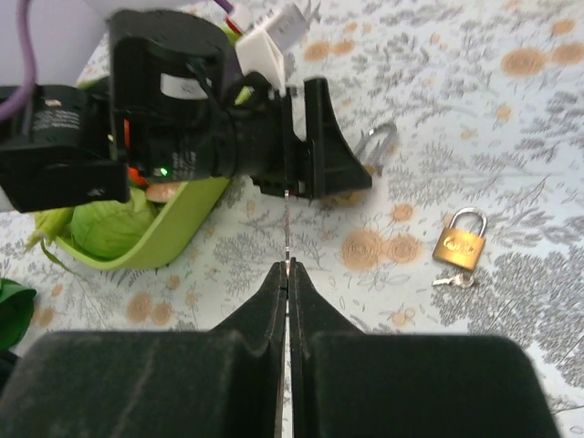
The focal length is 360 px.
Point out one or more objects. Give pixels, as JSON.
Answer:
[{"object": "key", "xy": [286, 228]}]

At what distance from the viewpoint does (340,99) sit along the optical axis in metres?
0.458

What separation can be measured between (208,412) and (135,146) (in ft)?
0.852

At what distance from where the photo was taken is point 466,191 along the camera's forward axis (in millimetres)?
346

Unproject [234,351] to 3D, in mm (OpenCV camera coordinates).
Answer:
(-6, 13, 37)

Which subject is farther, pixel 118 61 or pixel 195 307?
pixel 195 307

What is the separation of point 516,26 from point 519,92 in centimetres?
9.4

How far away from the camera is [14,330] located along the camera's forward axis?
51.7cm

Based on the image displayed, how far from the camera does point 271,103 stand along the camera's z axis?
0.297 m

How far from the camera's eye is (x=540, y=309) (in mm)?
283

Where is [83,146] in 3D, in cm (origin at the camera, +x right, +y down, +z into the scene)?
(-13.2, -4.8, 22.5)

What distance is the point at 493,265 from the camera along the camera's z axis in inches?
12.20

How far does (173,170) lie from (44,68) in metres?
0.755

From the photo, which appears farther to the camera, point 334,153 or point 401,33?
point 401,33

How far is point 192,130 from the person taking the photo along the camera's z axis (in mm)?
261

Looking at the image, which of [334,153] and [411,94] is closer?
[334,153]

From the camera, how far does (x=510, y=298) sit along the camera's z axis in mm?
295

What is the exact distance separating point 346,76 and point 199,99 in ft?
0.959
